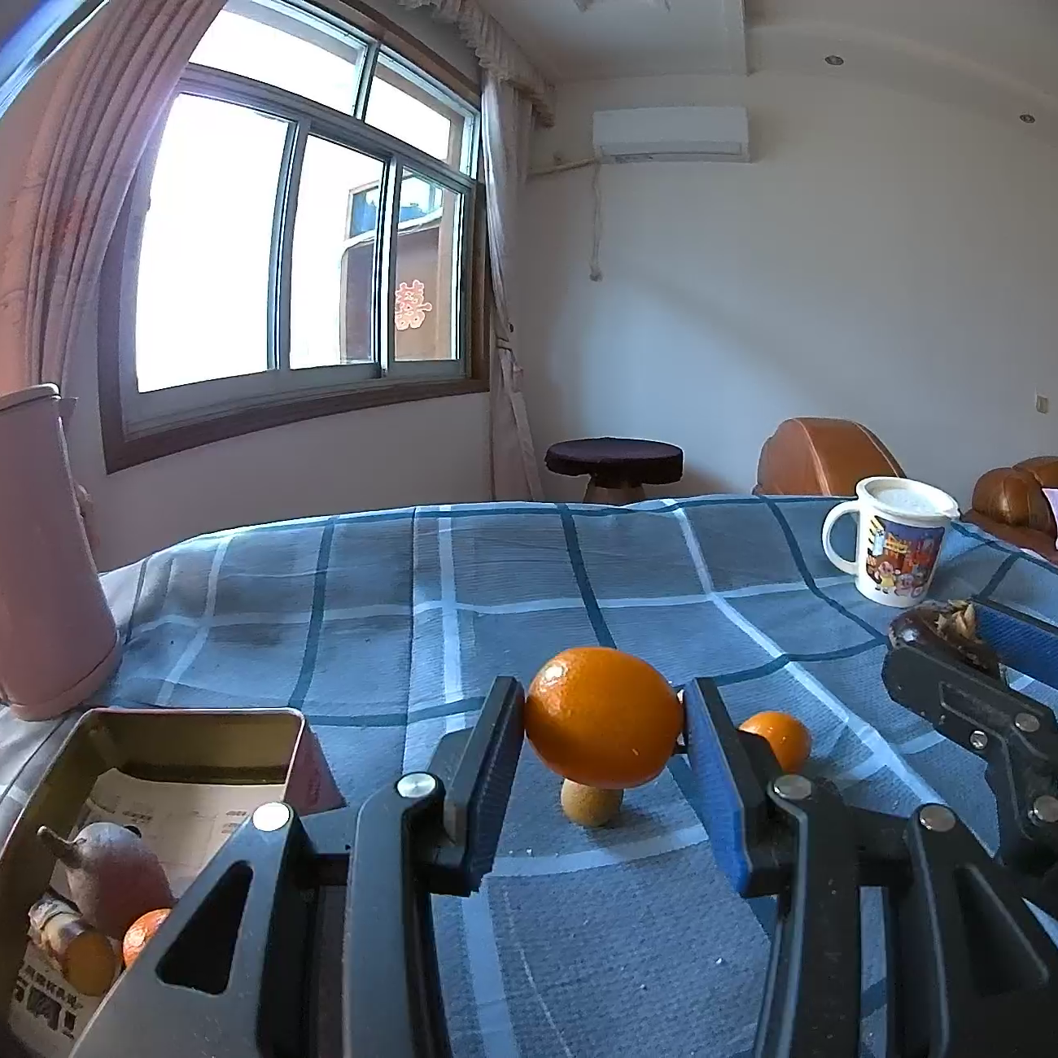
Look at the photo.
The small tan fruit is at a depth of 18.6 centimeters.
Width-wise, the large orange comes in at 3.7 centimeters.
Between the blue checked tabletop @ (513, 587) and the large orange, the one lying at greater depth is the blue checked tabletop.
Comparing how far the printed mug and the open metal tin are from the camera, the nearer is the open metal tin.
